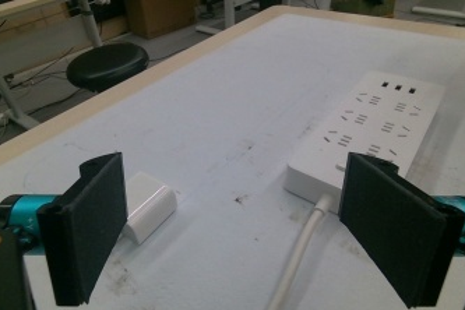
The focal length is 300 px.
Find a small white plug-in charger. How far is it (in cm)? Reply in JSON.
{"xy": [151, 203], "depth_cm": 24.8}
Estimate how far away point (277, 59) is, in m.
0.49
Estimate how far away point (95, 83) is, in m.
1.06
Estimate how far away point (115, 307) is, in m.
0.21
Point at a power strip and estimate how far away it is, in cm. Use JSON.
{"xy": [377, 123], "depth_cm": 29.5}
